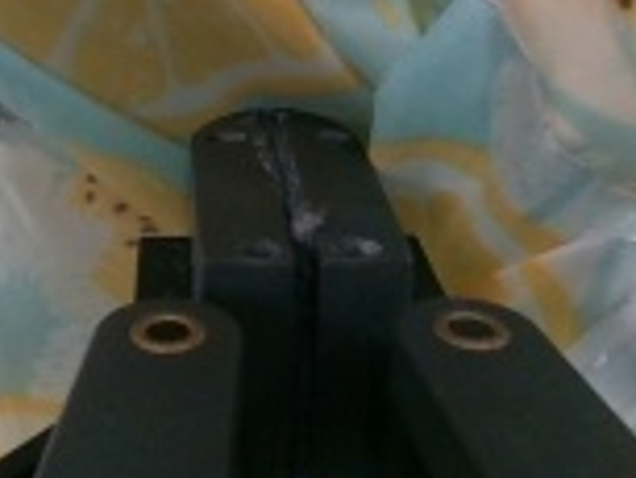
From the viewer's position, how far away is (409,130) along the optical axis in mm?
101

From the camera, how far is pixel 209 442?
0.206 ft

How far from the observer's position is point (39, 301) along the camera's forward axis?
125 mm

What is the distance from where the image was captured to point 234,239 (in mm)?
84

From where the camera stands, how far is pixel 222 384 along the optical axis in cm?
6.9

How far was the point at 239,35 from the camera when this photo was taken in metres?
0.099

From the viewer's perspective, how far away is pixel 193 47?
10.1 centimetres

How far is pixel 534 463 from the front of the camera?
0.064m

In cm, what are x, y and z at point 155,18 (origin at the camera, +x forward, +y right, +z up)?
(11.9, -2.2, 3.0)

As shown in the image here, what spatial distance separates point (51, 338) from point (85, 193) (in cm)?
2.3

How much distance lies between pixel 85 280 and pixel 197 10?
0.040m

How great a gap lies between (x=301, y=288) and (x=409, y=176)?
0.088ft

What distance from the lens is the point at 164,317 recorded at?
0.252 ft

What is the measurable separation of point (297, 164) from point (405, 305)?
2.1cm

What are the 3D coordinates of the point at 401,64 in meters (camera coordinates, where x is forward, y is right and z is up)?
(0.097, 0.009, 0.019)

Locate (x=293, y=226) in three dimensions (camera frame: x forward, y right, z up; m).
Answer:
(0.087, -0.003, 0.001)
